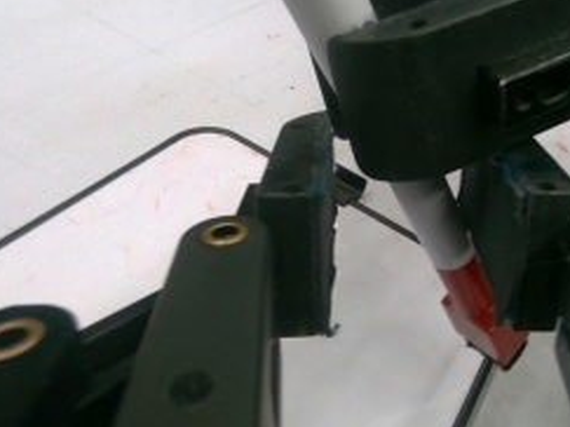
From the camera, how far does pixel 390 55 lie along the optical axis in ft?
0.203

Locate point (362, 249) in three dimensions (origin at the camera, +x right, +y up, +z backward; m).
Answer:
(0.031, -0.014, -0.199)

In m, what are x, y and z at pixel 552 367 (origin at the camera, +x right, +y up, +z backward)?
(0.095, -0.055, -0.171)

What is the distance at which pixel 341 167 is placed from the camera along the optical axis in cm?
22.4

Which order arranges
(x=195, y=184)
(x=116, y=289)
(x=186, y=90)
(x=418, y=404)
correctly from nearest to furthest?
(x=418, y=404), (x=116, y=289), (x=195, y=184), (x=186, y=90)

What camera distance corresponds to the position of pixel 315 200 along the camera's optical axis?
0.075 m

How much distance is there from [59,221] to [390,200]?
5.10 inches

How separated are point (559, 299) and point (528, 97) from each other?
3.4 centimetres

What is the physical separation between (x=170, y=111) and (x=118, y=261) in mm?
93

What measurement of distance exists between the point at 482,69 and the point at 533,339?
0.484 feet

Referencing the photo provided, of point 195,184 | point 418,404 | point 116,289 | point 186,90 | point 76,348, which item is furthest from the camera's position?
point 186,90

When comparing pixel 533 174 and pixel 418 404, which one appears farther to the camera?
pixel 418 404

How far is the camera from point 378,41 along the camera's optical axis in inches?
2.45

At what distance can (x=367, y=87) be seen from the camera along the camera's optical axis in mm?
66

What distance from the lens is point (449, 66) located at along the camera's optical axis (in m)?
0.064

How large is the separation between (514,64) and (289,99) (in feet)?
0.687

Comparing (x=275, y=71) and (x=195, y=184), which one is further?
(x=275, y=71)

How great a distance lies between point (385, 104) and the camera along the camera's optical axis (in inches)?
2.62

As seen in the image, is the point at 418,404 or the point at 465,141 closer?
the point at 465,141

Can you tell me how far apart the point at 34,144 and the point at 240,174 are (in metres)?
0.087

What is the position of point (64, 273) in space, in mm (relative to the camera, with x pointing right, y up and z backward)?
(-72, -20, -185)

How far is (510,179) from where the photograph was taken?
0.077m

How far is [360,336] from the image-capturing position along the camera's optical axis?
17.3 centimetres
